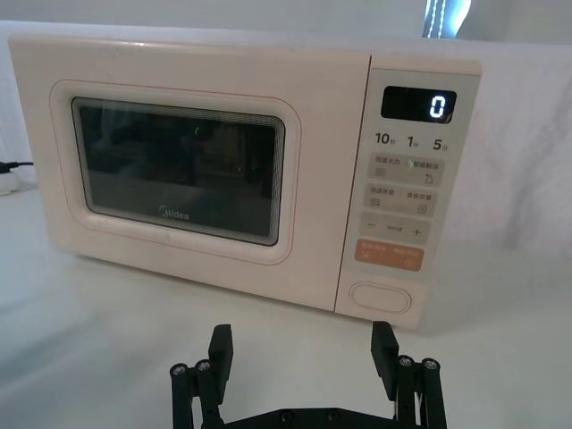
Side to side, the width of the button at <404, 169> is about 2 centimetres.
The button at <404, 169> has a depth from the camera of 29 centimetres.
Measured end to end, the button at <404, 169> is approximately 6 centimetres.
